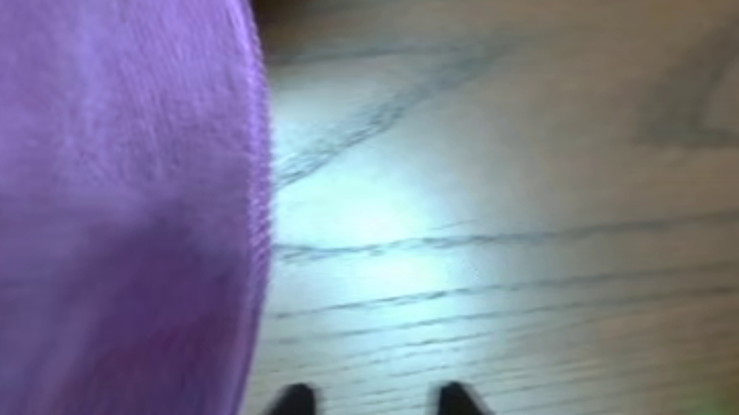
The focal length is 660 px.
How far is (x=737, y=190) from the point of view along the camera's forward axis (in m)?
0.193

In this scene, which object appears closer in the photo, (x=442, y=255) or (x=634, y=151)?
(x=634, y=151)

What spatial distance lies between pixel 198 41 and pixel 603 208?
129 millimetres

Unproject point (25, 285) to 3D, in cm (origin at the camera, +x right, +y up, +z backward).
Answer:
(-12.1, -2.8, -23.2)

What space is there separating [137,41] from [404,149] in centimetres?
8.2

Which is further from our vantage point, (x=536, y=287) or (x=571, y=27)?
(x=536, y=287)

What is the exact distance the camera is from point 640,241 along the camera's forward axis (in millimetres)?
205

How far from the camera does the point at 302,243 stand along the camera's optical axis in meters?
0.216

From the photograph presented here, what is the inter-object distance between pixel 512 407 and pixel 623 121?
0.115 metres

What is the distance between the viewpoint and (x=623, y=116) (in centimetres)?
18.5

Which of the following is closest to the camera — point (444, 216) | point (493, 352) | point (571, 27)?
point (571, 27)

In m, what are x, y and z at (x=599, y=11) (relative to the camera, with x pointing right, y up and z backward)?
(0.061, 0.052, -0.171)

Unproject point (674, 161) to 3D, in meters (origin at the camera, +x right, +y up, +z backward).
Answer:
(0.089, 0.013, -0.190)

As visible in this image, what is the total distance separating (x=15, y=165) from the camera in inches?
8.19

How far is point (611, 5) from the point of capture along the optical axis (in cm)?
17.1

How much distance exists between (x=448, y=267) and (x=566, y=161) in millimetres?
51

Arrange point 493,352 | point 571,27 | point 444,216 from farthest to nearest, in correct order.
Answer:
1. point 493,352
2. point 444,216
3. point 571,27

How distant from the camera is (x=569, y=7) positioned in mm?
172

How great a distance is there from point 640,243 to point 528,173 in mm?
43

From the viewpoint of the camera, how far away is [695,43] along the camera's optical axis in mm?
173

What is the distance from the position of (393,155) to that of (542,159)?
4.4 cm

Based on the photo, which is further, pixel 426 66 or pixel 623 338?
pixel 623 338

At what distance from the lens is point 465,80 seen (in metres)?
0.184
